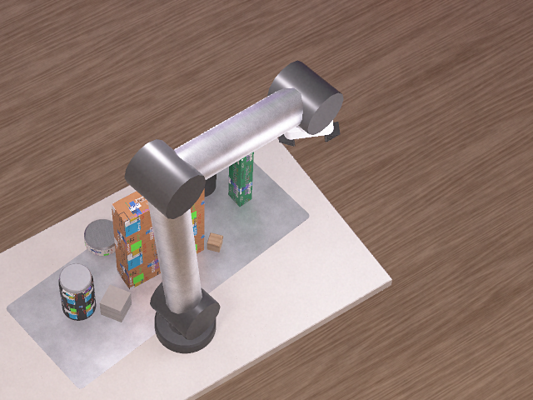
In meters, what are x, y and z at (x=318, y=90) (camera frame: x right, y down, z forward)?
(0.105, -0.221, 3.317)

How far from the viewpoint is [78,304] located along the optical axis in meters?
3.657

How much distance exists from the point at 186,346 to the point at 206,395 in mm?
906

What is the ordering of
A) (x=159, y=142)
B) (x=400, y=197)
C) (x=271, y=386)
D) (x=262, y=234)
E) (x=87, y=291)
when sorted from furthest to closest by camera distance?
(x=400, y=197) > (x=271, y=386) > (x=262, y=234) > (x=87, y=291) > (x=159, y=142)

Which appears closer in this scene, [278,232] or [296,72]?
[296,72]

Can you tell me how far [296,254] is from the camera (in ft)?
12.600

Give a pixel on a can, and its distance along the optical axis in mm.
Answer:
(100,237), 3806 mm

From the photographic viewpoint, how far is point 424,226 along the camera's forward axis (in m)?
4.865

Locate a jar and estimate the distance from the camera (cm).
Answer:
(77, 292), 361.6 cm

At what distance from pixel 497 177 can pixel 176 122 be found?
3.254ft

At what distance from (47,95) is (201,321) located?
65.79 inches

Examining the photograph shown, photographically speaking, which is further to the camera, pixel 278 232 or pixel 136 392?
pixel 278 232

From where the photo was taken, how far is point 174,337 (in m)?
3.671

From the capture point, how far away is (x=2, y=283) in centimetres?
377.2

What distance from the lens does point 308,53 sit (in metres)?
5.201

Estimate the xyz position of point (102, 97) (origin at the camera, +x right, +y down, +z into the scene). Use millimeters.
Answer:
(-507, -319, 5083)

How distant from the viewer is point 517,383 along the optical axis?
459.2 cm

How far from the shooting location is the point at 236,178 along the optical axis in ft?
12.553

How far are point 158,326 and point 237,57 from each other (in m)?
1.676
